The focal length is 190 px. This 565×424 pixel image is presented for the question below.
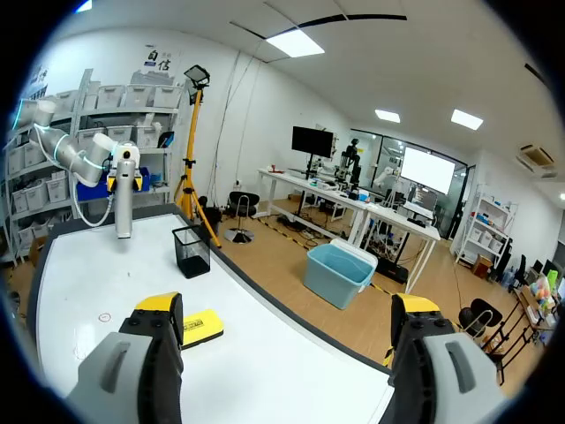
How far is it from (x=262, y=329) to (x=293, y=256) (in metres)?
1.757

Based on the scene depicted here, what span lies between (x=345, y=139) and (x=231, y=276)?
585.6 centimetres

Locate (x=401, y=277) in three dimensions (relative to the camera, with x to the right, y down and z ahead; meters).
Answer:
(1.346, 0.725, 1.814)

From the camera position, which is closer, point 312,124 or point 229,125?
point 229,125

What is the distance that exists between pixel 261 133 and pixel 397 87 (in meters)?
2.559

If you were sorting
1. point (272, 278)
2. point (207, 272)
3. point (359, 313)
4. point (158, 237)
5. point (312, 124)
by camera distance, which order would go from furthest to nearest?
1. point (312, 124)
2. point (272, 278)
3. point (359, 313)
4. point (158, 237)
5. point (207, 272)

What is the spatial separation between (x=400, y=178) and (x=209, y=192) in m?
2.888

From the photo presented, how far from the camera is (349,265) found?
1587mm

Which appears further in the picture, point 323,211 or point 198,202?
point 323,211

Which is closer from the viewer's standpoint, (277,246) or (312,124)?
(277,246)

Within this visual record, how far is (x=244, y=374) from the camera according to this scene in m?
0.207

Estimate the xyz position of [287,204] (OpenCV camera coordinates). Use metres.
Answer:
(0.004, -0.242, 3.797)

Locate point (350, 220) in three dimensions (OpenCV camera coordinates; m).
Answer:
(1.315, 0.084, 3.745)

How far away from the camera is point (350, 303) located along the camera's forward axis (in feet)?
4.744

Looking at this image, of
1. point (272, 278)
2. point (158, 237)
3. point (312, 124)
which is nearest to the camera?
point (158, 237)

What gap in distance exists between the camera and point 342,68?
2.220 metres

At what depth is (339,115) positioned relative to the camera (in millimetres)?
4666

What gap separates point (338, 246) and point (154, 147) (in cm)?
210.4

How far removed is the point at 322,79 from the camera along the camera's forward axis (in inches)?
112.99

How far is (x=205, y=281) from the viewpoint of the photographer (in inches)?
15.27

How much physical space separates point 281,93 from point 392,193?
264.1 centimetres

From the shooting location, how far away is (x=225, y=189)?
285.5 centimetres

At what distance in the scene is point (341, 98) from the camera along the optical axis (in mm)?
3639
